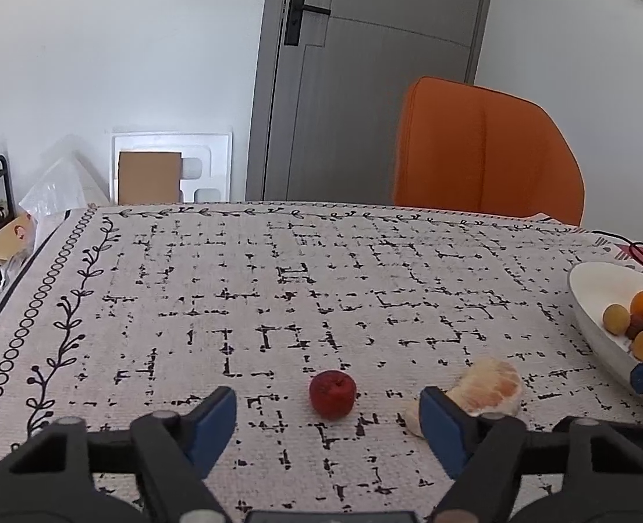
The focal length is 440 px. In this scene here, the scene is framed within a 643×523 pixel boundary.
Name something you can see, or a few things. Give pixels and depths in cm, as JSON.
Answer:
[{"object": "door", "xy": [382, 49], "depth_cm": 152.2}, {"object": "peeled citrus wedge", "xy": [489, 388], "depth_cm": 22.7}, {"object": "small round fruit", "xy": [332, 394], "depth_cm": 20.4}, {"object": "table", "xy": [195, 276], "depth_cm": 31.6}, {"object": "chair", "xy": [480, 148], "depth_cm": 79.9}]

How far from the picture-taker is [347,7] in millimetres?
1415

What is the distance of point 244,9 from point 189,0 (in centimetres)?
20.4

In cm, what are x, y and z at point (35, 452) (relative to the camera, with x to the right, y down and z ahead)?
(-6.1, 3.9, 7.1)

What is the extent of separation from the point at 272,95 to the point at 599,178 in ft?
3.771

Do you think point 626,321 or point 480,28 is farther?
point 480,28

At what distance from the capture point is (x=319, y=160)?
5.518 ft

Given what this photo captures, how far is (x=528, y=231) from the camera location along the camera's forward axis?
0.505 metres

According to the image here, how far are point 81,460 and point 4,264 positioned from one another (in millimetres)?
1594

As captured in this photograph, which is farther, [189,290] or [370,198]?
[370,198]

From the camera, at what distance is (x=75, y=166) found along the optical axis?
1.342 m

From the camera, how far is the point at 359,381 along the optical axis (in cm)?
23.7

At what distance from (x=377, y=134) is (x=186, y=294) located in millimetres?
1522

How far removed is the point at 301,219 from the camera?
43.4 centimetres

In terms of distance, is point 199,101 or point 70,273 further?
point 199,101

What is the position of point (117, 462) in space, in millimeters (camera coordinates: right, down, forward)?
(-46, 43, 81)

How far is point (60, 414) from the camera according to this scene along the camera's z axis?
0.181 meters

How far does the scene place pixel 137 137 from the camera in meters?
1.470
